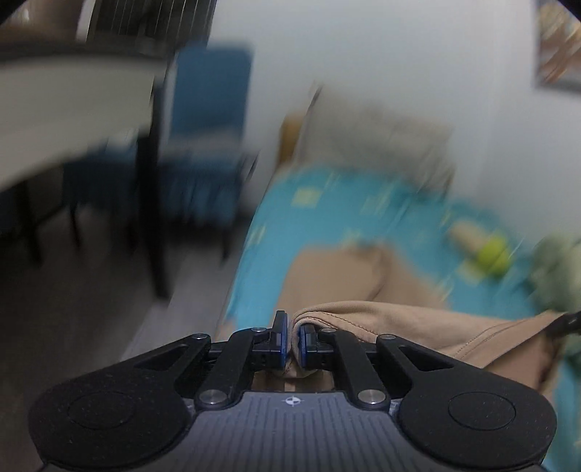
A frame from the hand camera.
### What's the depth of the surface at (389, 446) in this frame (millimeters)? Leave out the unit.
42

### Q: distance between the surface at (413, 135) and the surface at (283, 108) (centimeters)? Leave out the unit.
60

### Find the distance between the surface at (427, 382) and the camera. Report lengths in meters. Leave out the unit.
0.06

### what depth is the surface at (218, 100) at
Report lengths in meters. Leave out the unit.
1.08

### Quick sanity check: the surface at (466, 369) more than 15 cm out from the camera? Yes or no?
No.

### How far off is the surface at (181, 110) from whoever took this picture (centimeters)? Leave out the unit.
107

